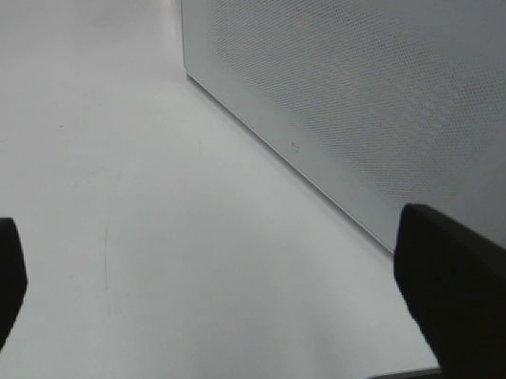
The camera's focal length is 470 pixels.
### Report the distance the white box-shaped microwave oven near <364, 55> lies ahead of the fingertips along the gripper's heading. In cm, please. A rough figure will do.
Still 21 centimeters.

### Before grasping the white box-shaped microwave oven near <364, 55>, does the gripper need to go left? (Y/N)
N

